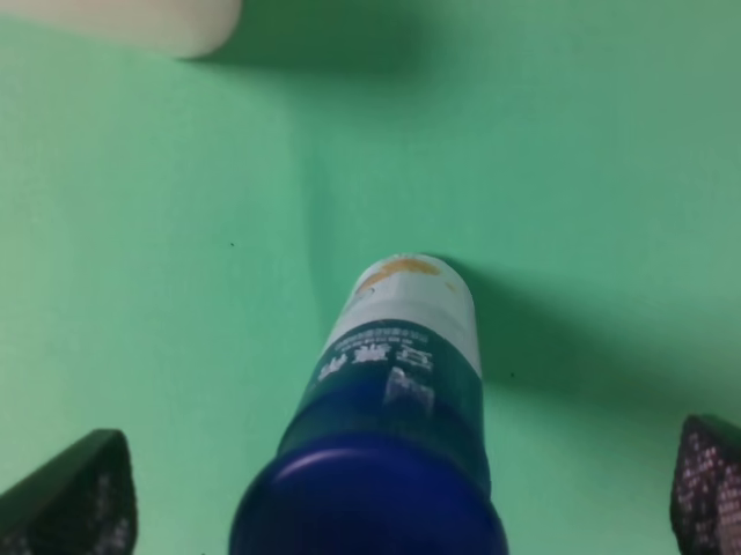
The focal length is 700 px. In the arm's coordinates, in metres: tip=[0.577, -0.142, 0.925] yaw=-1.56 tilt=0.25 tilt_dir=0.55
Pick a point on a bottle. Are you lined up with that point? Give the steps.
Bottle: pixel (379, 468)
Where the gripper would land: (393, 461)
Gap right in the image ≈ -0.002 m
Gap up in the image ≈ 0.000 m
Image right, in the arm's axes = (cos(yaw), sin(yaw)) = (cos(-1.56), sin(-1.56)) = (0.011, -1.000)
Image up, in the arm's axes = (-sin(yaw), cos(yaw)) = (1.000, 0.011)
Move = gap right * image right + gap up * image up = -0.002 * (0.011, -1.000) + 0.000 * (1.000, 0.011) = (0.000, 0.002) m
New position = tip + move = (0.577, -0.142) + (0.000, 0.002) = (0.577, -0.140) m
Length of the move = sqrt(0.000^2 + 0.002^2) = 0.002 m
Lined up (within 0.02 m)? 0.002 < 0.02, so yes
